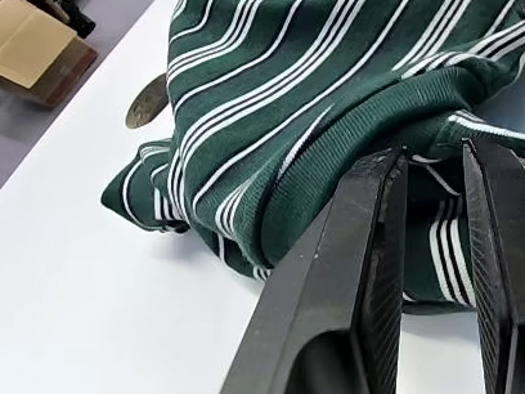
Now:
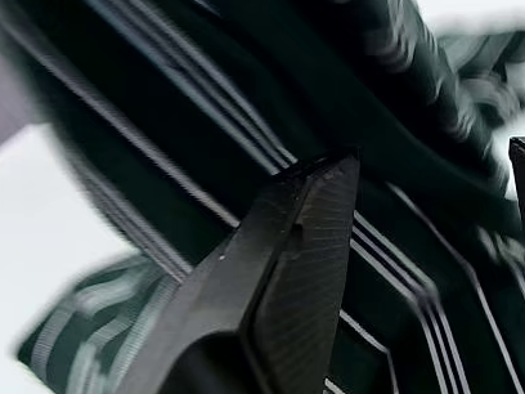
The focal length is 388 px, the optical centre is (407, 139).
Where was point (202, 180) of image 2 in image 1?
moved
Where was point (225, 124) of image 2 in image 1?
moved
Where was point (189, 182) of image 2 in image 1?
moved
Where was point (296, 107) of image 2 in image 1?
moved
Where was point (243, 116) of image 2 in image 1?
moved
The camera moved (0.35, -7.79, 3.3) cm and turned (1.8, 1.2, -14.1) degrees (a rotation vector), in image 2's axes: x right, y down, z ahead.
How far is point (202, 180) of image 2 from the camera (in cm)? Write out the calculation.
In image 1: it moved, so can't triangulate
Depth: about 10.0 cm
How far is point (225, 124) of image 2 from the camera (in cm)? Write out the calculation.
In image 1: it moved, so can't triangulate
Depth: about 10.1 cm
